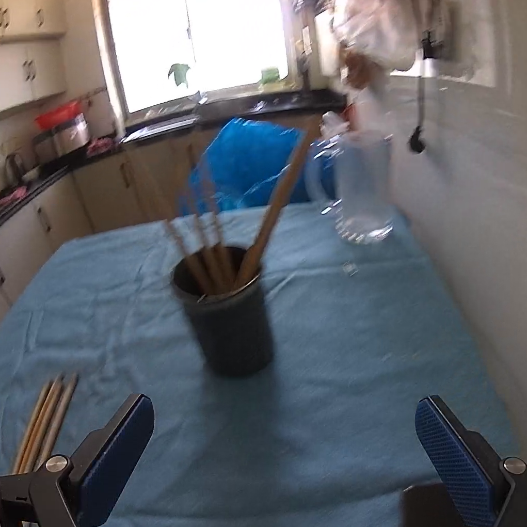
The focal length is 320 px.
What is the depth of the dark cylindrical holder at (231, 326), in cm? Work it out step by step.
Physical span ≈ 6.5 cm
Edge pixels: (189, 322), (265, 308)
Span in pixels = √((265 − 189)² + (322 − 308)²) = 77 px
Distance = focal length × physical span ÷ span in pixels = 320 × 6.5 ÷ 77 = 27.0 cm
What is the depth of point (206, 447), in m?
0.24
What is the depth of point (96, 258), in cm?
51.2
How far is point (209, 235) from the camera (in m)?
0.51
